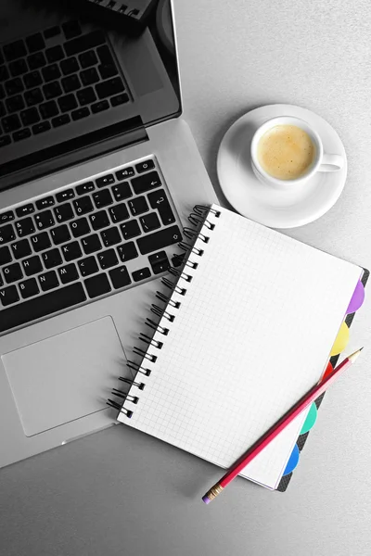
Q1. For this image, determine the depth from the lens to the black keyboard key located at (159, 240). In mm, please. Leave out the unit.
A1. 790

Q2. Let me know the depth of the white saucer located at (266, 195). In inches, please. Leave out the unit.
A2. 31.0

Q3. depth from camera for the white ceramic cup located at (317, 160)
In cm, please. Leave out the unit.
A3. 75.8

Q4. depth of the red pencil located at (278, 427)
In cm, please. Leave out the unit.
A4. 75.2

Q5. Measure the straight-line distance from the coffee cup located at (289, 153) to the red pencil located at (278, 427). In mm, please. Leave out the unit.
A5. 243

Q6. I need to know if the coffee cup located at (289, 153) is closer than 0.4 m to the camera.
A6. no

